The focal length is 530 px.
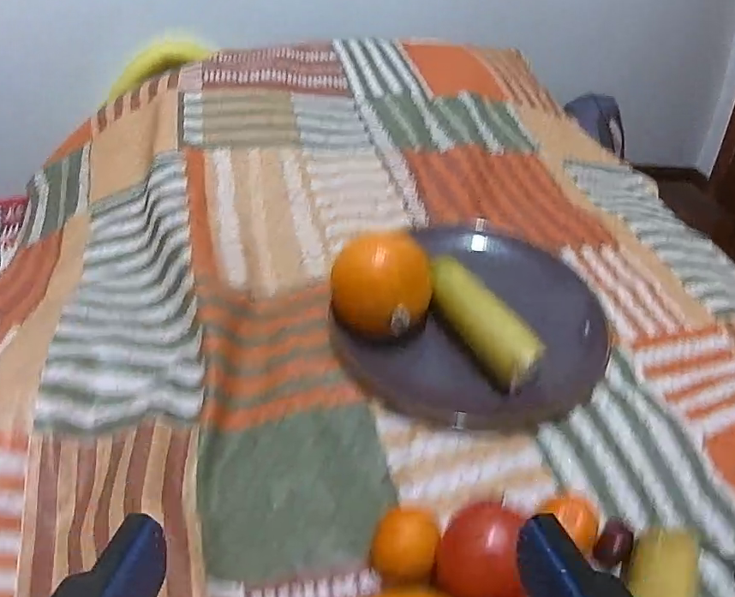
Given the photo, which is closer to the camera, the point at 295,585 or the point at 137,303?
the point at 295,585

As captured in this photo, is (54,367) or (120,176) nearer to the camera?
(54,367)

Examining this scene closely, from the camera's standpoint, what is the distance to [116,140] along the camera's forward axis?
1.685 ft

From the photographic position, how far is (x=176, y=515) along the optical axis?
0.235 meters

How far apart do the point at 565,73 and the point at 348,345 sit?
5.342 feet

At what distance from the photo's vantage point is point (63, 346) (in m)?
0.315

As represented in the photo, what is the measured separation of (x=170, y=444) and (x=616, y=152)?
5.215ft

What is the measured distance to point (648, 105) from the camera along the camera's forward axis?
1.761m

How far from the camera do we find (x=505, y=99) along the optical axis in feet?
2.188

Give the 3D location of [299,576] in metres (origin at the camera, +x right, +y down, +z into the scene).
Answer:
(-0.032, 0.131, 0.224)

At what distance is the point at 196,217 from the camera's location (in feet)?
1.354

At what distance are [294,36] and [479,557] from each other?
136.1cm

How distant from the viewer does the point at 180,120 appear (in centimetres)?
50.2

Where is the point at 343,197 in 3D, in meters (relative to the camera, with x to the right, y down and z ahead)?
(-0.022, -0.094, 0.481)

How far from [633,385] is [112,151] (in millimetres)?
535

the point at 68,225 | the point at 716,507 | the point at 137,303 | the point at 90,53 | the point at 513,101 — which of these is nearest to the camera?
the point at 716,507

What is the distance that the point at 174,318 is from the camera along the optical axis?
0.365 metres

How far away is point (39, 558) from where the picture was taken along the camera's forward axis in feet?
0.722

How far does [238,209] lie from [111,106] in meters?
0.267

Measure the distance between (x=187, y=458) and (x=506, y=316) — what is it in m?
0.211

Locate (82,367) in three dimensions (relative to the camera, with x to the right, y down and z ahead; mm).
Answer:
(-185, 39, 306)

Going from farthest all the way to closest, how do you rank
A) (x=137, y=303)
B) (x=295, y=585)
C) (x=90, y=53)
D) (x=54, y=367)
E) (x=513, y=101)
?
1. (x=90, y=53)
2. (x=513, y=101)
3. (x=137, y=303)
4. (x=54, y=367)
5. (x=295, y=585)

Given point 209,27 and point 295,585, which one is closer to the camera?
point 295,585
